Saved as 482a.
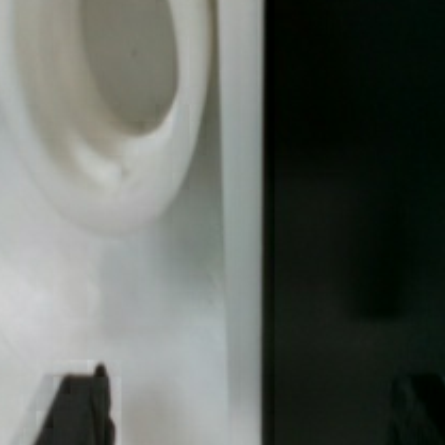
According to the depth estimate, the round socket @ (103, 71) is 78 millimeters from the camera.
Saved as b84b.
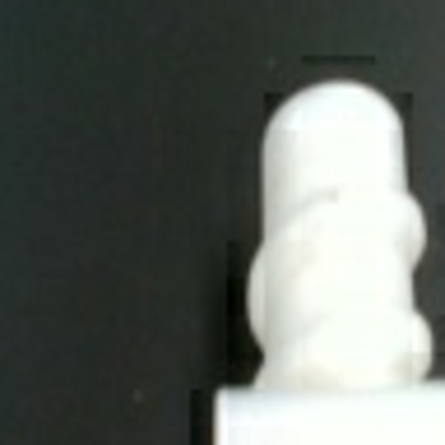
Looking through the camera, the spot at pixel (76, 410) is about 114 millimeters away.
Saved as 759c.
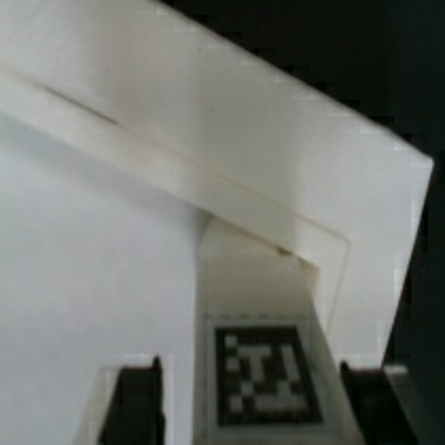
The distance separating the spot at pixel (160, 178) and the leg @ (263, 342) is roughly 43 millimeters.
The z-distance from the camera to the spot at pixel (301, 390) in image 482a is 101 millimeters.
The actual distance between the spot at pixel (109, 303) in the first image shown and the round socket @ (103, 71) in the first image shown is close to 37 millimeters.
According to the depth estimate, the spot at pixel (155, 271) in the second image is 119 millimeters from the camera.
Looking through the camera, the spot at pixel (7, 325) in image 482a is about 99 millimeters away.
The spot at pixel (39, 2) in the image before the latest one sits 133 millimeters from the camera.
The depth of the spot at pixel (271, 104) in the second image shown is 126 millimeters.
